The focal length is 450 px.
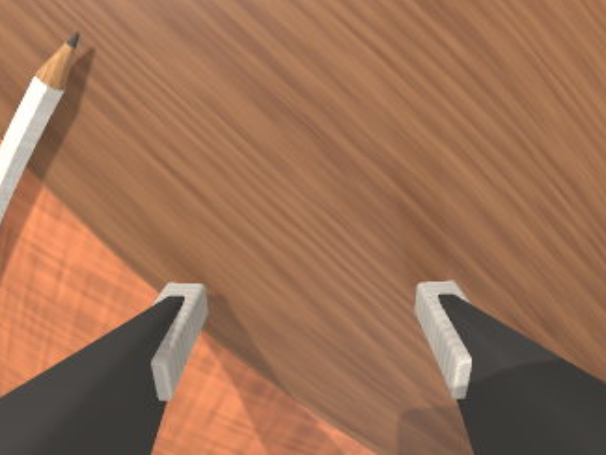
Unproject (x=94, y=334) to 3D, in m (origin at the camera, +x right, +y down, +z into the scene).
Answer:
(-0.059, 0.032, 0.118)

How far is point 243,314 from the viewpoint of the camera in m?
0.113

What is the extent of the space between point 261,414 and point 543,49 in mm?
123

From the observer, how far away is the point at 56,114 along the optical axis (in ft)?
0.323

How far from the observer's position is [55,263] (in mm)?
112

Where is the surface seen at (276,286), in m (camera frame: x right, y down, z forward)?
(-0.006, 0.014, 0.110)

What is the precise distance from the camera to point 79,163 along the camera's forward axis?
102mm

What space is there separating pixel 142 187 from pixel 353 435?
0.092m

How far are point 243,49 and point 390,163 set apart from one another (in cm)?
4.2

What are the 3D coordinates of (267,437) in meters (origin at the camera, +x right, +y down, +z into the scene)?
(-0.011, 0.064, 0.127)

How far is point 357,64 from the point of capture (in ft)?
0.306

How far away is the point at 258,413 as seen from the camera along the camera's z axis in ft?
0.408

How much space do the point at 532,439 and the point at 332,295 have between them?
68 millimetres

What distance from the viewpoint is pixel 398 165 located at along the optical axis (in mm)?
100

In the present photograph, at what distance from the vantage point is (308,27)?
91mm

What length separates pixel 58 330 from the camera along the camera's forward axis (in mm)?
119
